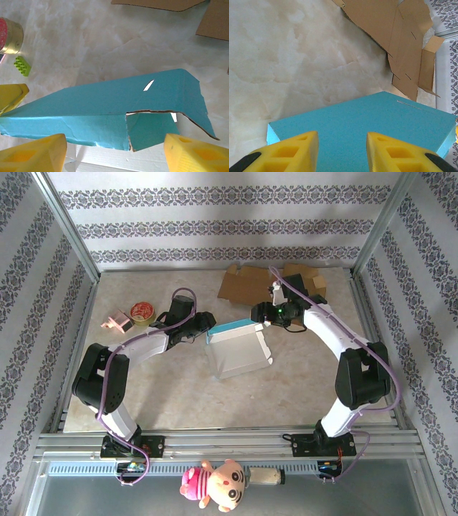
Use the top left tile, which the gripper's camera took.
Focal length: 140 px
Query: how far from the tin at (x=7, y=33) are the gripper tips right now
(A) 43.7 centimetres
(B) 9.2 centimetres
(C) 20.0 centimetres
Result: A
